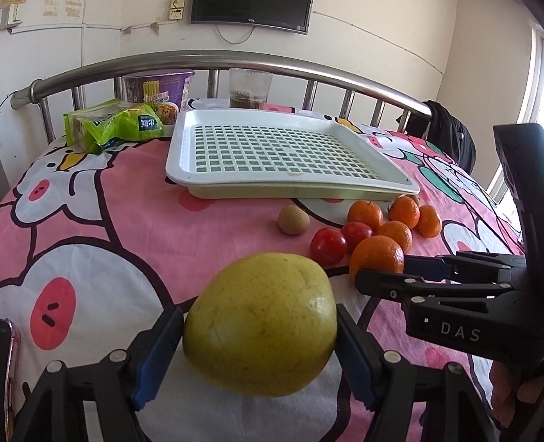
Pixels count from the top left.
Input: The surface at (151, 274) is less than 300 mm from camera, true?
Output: yep
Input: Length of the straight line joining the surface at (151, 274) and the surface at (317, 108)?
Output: ~1836 mm
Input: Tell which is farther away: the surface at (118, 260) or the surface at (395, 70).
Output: the surface at (395, 70)
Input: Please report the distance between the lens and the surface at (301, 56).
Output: ~1406 mm
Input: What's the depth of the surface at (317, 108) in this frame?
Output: ~1684 mm
